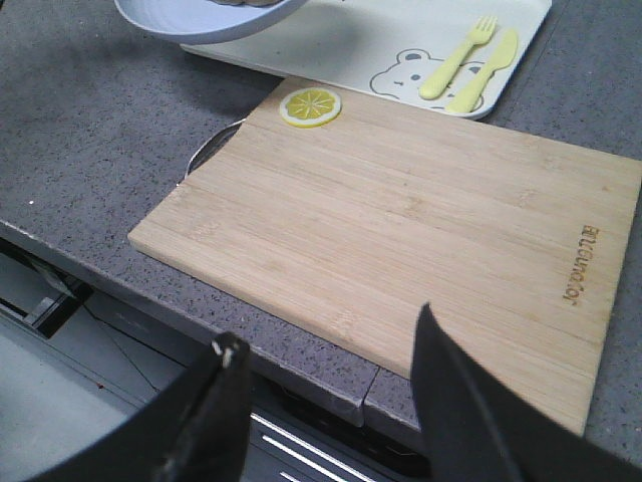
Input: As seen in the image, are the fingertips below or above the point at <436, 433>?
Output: The fingertips appear above the point at <436, 433> in the image.
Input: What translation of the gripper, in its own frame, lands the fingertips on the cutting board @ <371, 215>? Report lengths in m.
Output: In the end effector's own frame, reaching the cutting board @ <371, 215> takes a move of 0.036m to the right, 0.051m down and 0.258m forward.
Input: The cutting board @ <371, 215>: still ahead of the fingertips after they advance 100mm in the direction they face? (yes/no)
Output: yes
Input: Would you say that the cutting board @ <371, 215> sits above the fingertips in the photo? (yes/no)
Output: Yes.
